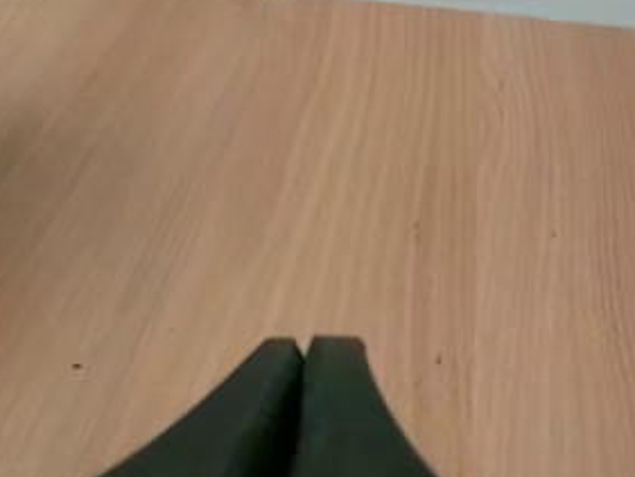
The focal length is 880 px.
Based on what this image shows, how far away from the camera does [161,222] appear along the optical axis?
1.092 feet

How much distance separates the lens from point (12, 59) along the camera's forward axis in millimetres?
416

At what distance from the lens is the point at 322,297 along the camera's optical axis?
1.002 feet

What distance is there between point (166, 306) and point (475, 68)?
203 millimetres

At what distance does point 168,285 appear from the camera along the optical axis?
309mm

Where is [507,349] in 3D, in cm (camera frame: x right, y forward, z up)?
(6.2, 28.8, -3.6)

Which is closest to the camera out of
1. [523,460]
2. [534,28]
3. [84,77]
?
[523,460]

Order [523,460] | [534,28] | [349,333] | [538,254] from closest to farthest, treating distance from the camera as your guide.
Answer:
1. [523,460]
2. [349,333]
3. [538,254]
4. [534,28]

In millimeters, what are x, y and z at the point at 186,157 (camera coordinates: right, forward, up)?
(-53, 363, 34)

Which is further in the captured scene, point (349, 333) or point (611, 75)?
point (611, 75)

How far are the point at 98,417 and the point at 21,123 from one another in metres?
0.161

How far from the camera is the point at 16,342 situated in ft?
0.952

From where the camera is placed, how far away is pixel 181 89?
40.1cm

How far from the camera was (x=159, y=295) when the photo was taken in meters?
0.306

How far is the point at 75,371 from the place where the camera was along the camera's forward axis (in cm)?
28.2

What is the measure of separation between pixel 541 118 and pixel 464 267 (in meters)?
0.109

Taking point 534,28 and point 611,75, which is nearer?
point 611,75

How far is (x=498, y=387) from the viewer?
0.276 meters

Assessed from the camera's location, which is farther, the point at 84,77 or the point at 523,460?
the point at 84,77

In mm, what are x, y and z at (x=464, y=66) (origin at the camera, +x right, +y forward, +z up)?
(72, 422, 85)

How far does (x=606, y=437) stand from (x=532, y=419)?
23 mm

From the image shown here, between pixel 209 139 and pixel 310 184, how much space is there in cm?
5.2

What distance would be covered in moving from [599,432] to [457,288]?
70 mm
